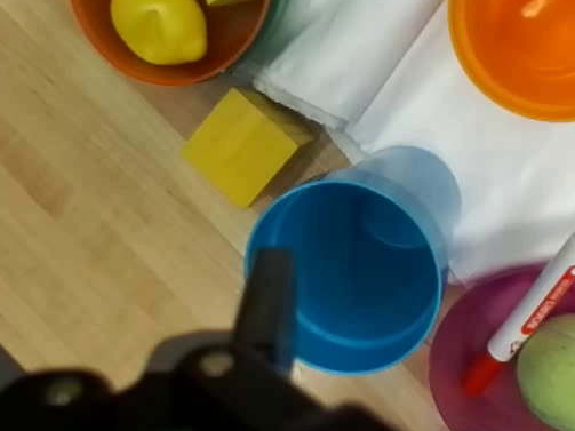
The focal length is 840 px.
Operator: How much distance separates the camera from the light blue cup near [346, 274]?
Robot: 440 millimeters
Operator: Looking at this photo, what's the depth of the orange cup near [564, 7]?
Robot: 344 millimeters
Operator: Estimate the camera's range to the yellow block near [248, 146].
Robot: 471 millimeters
